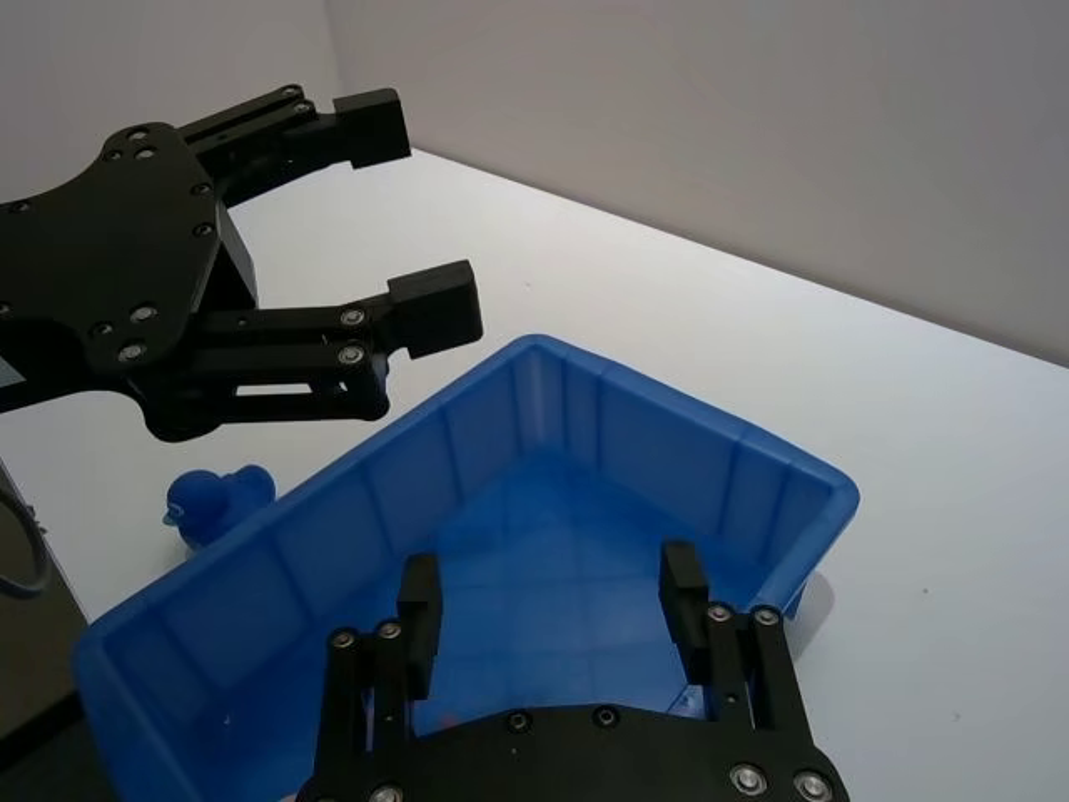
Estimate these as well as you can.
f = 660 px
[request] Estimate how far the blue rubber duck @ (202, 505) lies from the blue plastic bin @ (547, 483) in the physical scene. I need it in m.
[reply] 0.171 m
